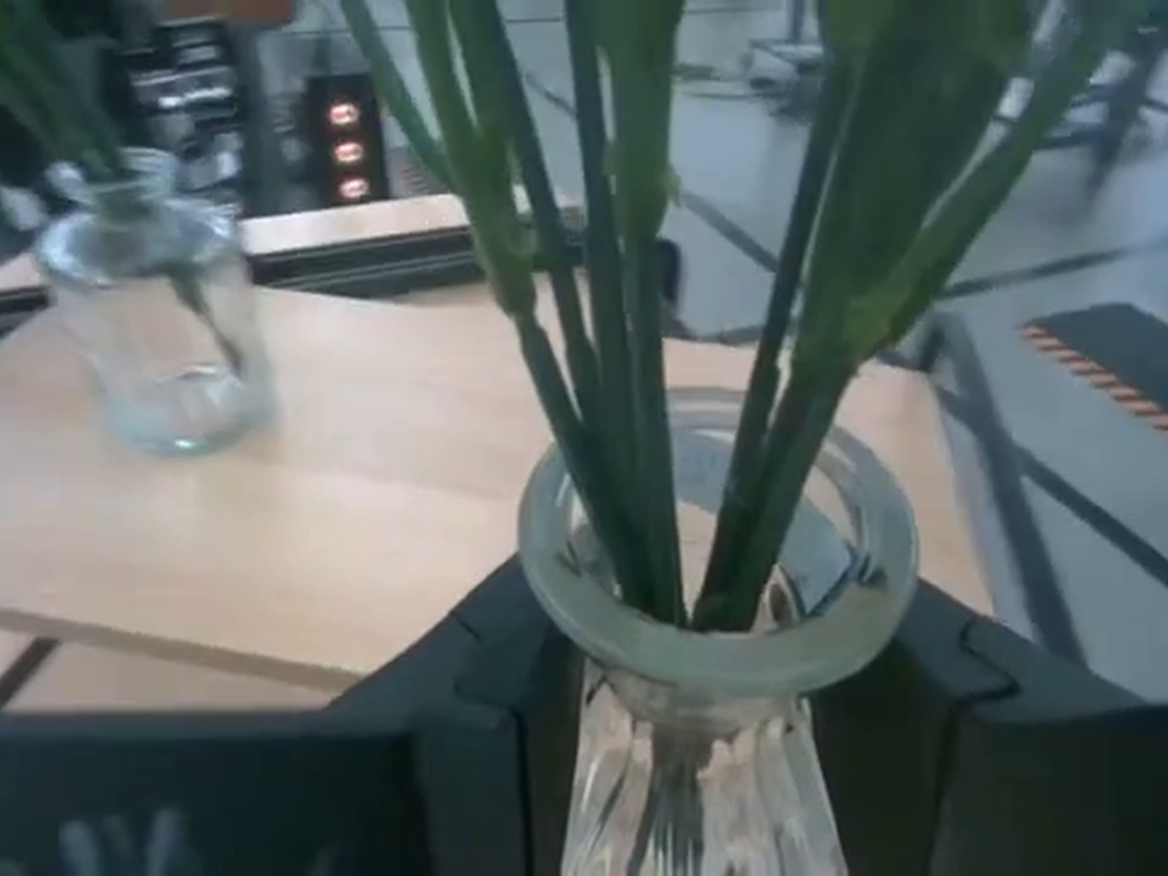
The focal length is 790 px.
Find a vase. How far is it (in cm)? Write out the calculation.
Location: (142, 264)
Opposite edges: (121, 180), (191, 451)
Apparent span = sqrt((191 - 121)^2 + (451 - 180)^2) = 280 px
Real span: about 9.6 cm
Distance = focal length * real span / apparent span = 790 * 9.6 / 280 = 27.1 cm
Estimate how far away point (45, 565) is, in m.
0.24
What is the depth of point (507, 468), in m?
0.30
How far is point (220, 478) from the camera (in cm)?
27.9
